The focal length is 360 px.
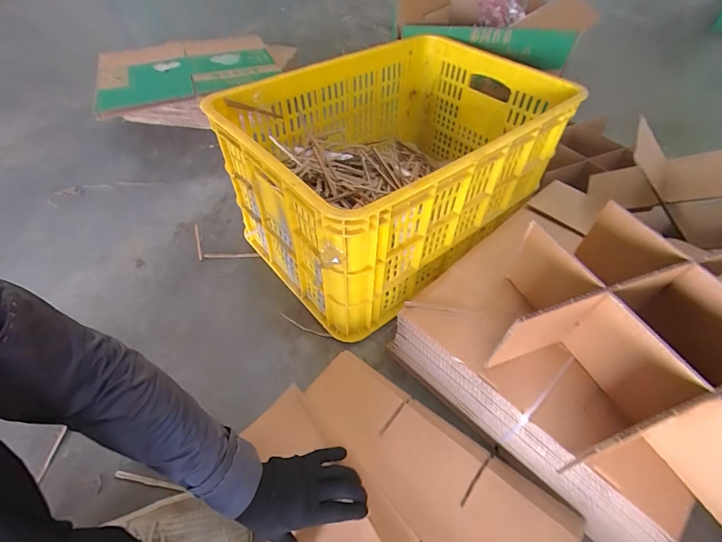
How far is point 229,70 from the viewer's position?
3.360 feet

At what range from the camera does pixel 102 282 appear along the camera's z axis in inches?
28.88

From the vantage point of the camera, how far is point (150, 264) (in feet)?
2.534

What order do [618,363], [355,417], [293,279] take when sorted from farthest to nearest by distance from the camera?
[293,279] → [355,417] → [618,363]

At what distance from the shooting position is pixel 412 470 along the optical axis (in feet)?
1.635

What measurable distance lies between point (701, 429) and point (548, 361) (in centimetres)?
16.4

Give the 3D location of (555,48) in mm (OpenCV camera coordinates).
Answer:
(498, -570, 925)

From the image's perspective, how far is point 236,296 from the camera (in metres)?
0.726

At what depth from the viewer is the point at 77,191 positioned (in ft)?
3.028

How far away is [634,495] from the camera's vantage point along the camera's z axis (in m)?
0.402

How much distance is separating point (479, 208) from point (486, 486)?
448 mm

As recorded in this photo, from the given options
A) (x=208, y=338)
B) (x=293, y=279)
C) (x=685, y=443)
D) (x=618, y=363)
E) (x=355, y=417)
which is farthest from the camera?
(x=293, y=279)

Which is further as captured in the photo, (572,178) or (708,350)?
(572,178)

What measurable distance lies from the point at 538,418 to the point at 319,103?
0.684m

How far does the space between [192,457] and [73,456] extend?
0.305 m

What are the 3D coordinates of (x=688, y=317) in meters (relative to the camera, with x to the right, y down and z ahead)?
(0.509, 0.073, 0.560)

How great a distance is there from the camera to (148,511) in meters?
0.457

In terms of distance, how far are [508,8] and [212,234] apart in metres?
1.058

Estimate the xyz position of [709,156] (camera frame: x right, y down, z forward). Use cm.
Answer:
(64.6, -21.2, 66.8)

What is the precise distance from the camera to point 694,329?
0.562m

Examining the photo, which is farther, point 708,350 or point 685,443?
point 708,350

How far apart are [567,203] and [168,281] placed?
85.9cm

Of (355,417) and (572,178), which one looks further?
(572,178)
